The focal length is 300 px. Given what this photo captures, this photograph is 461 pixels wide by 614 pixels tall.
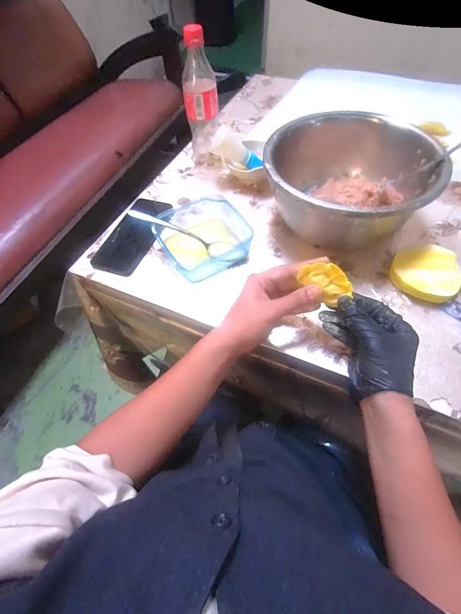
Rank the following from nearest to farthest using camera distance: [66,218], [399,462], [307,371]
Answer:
[399,462] < [307,371] < [66,218]

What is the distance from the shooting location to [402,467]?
0.301m

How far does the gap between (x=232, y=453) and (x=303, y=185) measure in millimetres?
473

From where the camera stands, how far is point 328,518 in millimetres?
269

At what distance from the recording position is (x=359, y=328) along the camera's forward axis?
1.078ft

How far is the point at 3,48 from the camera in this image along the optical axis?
4.468 feet

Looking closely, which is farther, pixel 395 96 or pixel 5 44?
pixel 5 44

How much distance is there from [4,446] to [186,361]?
1098 mm

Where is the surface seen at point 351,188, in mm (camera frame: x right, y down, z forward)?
(193, -189, 480)

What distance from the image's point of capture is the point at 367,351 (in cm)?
31.9

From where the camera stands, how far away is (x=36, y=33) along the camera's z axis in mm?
1423

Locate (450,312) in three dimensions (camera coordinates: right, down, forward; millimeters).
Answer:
(298, 7, 409)

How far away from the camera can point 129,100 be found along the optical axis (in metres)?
1.640

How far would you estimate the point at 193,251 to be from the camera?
0.526 m

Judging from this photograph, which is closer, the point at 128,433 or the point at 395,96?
the point at 128,433

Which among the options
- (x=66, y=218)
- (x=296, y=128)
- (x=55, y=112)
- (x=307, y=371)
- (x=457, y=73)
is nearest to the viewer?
(x=307, y=371)

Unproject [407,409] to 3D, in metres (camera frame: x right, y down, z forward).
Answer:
(0.178, 0.104, 0.303)

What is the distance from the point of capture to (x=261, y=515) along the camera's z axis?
9.86 inches

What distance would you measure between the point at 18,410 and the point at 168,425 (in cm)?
108.9

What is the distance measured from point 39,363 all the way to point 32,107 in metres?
1.330

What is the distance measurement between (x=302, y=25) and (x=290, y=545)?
2712 mm

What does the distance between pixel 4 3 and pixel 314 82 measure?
4.869ft

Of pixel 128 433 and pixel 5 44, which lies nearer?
pixel 128 433
